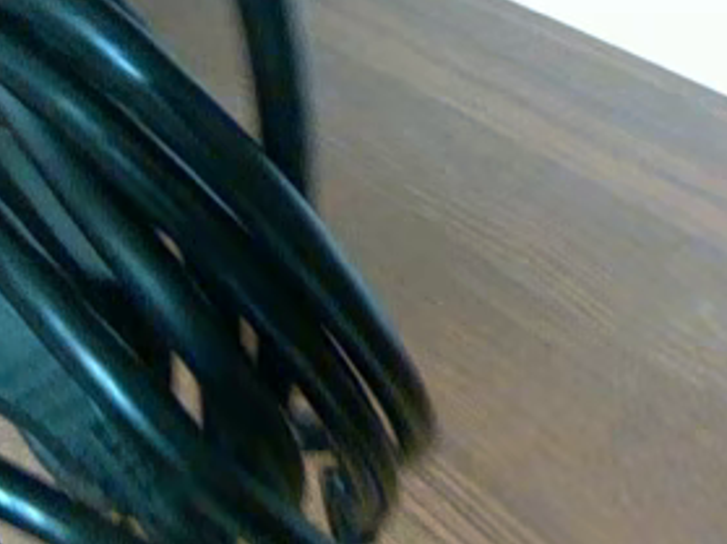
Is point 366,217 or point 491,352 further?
point 366,217

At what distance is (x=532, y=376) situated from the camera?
0.48 metres

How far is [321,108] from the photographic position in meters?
0.63

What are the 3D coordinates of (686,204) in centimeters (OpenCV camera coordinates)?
(20.8, -4.3, 57.9)

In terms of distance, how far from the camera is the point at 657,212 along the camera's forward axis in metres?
0.57

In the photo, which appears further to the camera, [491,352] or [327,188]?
[327,188]

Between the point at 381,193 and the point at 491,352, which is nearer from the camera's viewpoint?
the point at 491,352

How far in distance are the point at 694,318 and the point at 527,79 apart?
237 mm

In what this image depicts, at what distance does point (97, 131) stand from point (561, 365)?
1.323 ft

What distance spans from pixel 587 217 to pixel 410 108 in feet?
0.51

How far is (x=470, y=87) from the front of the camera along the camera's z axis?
0.65m

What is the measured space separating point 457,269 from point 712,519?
196 millimetres

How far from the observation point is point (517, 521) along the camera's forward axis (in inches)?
16.64

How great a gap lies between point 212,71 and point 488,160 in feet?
0.73

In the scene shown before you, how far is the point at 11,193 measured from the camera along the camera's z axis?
5.17 inches

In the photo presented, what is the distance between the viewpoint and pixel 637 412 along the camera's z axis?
469 millimetres

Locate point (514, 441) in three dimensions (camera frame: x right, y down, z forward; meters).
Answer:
(0.078, 0.090, 0.452)

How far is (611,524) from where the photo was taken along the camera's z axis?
1.395ft

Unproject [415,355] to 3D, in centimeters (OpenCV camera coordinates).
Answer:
(2.8, 4.8, 48.6)

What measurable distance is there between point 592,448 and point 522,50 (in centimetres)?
35.4

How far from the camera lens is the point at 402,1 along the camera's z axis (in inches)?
28.65
